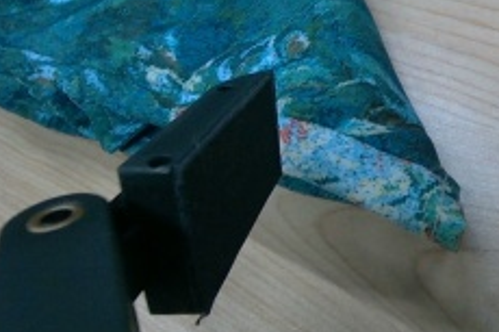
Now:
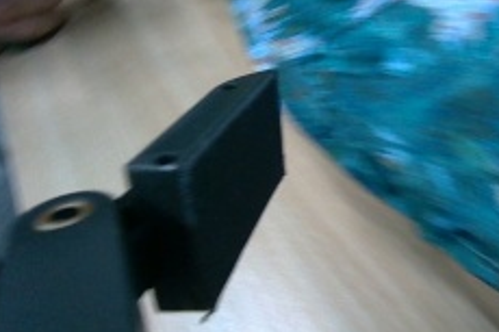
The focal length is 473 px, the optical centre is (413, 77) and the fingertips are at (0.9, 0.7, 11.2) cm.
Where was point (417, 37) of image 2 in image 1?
out of view
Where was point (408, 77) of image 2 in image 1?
[65, 3]
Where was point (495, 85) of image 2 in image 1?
out of view
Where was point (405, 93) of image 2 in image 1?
[60, 18]
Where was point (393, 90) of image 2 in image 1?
[44, 16]
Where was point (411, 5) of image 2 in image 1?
out of view
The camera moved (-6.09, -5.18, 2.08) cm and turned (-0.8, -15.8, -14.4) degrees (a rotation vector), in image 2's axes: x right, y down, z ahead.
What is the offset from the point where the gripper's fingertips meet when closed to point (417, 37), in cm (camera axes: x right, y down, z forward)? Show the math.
In image 1: out of view, so can't triangulate
Depth by eye ≈ 18.1 cm
Right of the camera = (x − centre x) × depth ÷ focal length = (417 − 413) × 18.1 ÷ 473 = 0.2 cm
Down from the camera = (y − centre y) × depth ÷ focal length = (37 − 77) × 18.1 ÷ 473 = -1.5 cm
From the fingertips = (right, down, depth) − fingertips = (0.2, -1.5, 18.1) − (0.9, 0.7, 11.2) = (-0.7, -2.2, 6.9) cm
Would closing now pinch that exact spot? no
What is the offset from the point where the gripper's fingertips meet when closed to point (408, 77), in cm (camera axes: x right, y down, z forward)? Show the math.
In image 1: (65, 3)
Lens distortion: small
Corrected for the turn = (65, 3) rotated by (0.8, 15.8, 14.4) degrees = (259, -52)
Disparity in x = 259 − 408 = -149 px
Pixels from centre = 259 − 413 = -154 px
Depth = (focal length × move right − pixels from centre × move ahead) ÷ disparity = (473 × (-6.09) − (-154) × 2.08) ÷ (-149) = (-2880.57 − (-320.32)) ÷ (-149) = -2560.25 ÷ (-149) = 17.2 cm
Right of the camera = (x − centre x) × depth ÷ focal length = (408 − 413) × 17.2 ÷ 473 = -0.2 cm
Down from the camera = (y − centre y) × depth ÷ focal length = (77 − 77) × 17.2 ÷ 473 = 0.0 cm
From the fingertips = (right, down, depth) − fingertips = (-0.2, 0.0, 17.2) − (0.9, 0.7, 11.2) = (-1.1, -0.7, 6.0) cm
Would closing now pinch that exact spot? no
